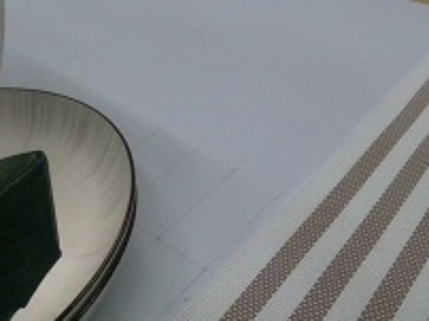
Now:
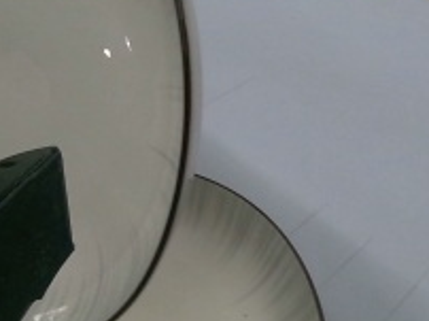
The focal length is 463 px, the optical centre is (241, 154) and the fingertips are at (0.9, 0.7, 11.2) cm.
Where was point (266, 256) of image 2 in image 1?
[100, 144]
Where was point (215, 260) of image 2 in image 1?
[64, 156]
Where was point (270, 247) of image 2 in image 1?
[102, 137]
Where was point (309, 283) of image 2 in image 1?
[128, 158]
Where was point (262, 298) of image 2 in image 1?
[97, 177]
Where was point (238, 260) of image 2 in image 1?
[81, 154]
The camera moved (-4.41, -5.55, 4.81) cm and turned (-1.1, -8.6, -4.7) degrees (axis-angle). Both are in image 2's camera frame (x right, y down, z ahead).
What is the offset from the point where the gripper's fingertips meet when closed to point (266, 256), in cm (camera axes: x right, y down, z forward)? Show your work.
Same point in image 1: (100, 144)
Lens distortion: small
Corrected for the turn = (100, 144) rotated by (1.1, 8.6, 4.7) degrees = (175, 127)
Disparity in y = 127 - 256 = -129 px
Pixels from centre = 127 - 154 = -27 px
Depth = (focal length · move down - pixels from centre · move ahead) / disparity = (463 · (-5.55) - (-27) · 4.81) / (-129) = (-2569.65 - (-129.87)) / (-129) = -2439.78 / (-129) = 18.9 cm
Right of the camera = (x - centre x) · depth / focal length = (266 - 241) · 18.9 / 463 = 1.0 cm
Down from the camera = (y - centre y) · depth / focal length = (256 - 154) · 18.9 / 463 = 4.2 cm
From the fingertips = (right, down, depth) - fingertips = (1.0, 4.2, 18.9) - (0.9, 0.7, 11.2) = (0.1, 3.5, 7.7) cm
If I closed now, would that point be between the fingertips? no
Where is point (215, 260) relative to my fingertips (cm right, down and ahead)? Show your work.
Same point in image 1: (64, 156)
Lens distortion: small
Corrected for the turn = (64, 156) rotated by (1.1, 8.6, 4.7) degrees = (141, 136)
Disparity in y = 136 - 260 = -124 px
Pixels from centre = 136 - 154 = -18 px
Depth = (focal length · move down - pixels from centre · move ahead) / disparity = (463 · (-5.55) - (-18) · 4.81) / (-124) = (-2569.65 - (-86.58)) / (-124) = -2483.07 / (-124) = 20.0 cm
Right of the camera = (x - centre x) · depth / focal length = (215 - 241) · 20.0 / 463 = -1.1 cm
Down from the camera = (y - centre y) · depth / focal length = (260 - 154) · 20.0 / 463 = 4.6 cm
From the fingertips = (right, down, depth) - fingertips = (-1.1, 4.6, 20.0) - (0.9, 0.7, 11.2) = (-2.0, 3.9, 8.8) cm
If I closed now, would that point be between the fingertips? no
